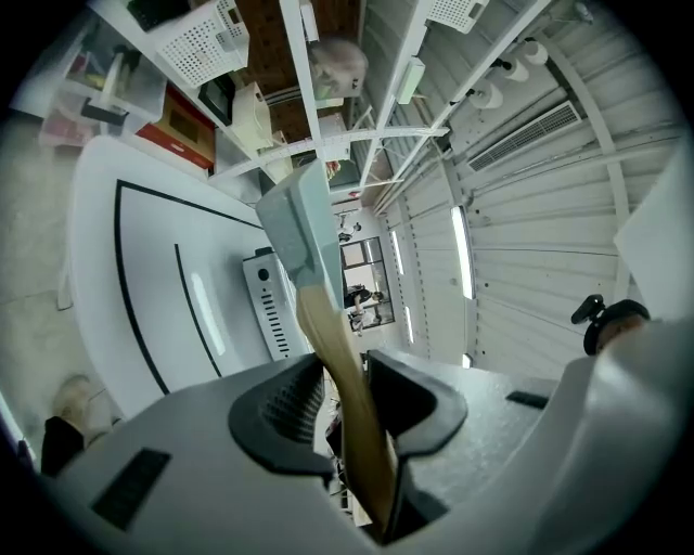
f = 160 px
- distance pixel x=214, y=324 to the handle at x=348, y=401: 0.22 meters.
- distance camera to the handle at x=348, y=401: 0.08 meters.
- distance camera to pixel x=408, y=301: 4.51 meters.
- distance camera to pixel x=214, y=324: 0.19 meters.
- far object pixel x=492, y=209 vs pixel x=403, y=295: Pixel x=403, y=295.
